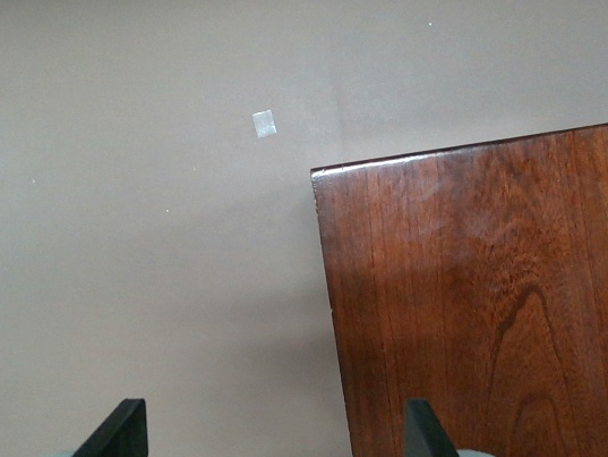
what depth is pixel (x=327, y=349) at
I need it in cm. Digits only.
55.6
How far is it from pixel (x=65, y=119) over to pixel (x=410, y=354)? I need it in cm. Digits only.
49.7
So is pixel (x=528, y=11) further from the camera than 67 centimeters, would you say? True or false?
False
How far is pixel (x=410, y=354) from me, looking through this camera? I need it in cm. Digits only.
34.3
what depth is pixel (x=54, y=19) at
I need it in cm. Digits only.
54.3
what depth is pixel (x=23, y=242) at
I need it in cm. Digits only.
57.0
Distance of pixel (x=65, y=119) from camera < 90 centimeters? True or false?
True
What is the distance between the camera and pixel (x=285, y=113)? I need it in cm. Digits only.
53.6
